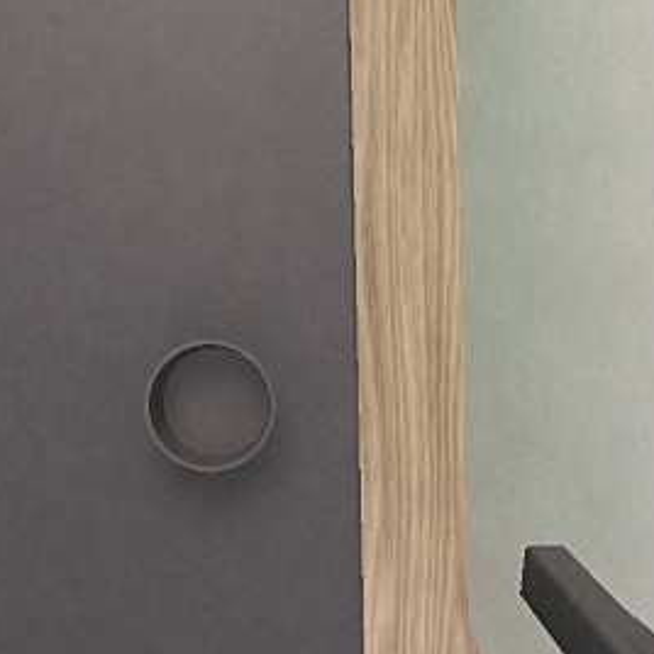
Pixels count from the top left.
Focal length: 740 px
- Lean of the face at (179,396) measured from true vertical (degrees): 89
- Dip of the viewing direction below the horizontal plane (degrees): 89
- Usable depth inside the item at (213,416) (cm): 2.3
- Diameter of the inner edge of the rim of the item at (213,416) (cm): 5.7
